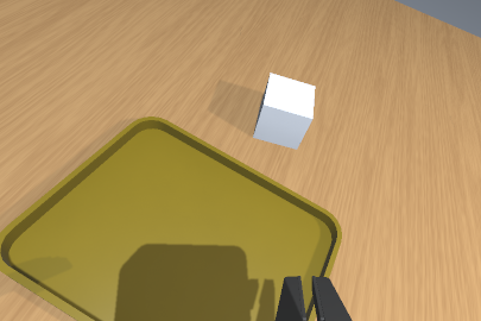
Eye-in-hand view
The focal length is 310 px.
Is the gap between the fingertips and point (x=95, y=41) smaller than 20 cm?
1. No
2. Yes
1. No
Is the gap between the fingertips and the tray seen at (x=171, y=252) smaller than 6 cm?
1. Yes
2. No
2. No
Is the gap between the fingertips and the cube smaller than 20 cm?
1. Yes
2. No
1. Yes
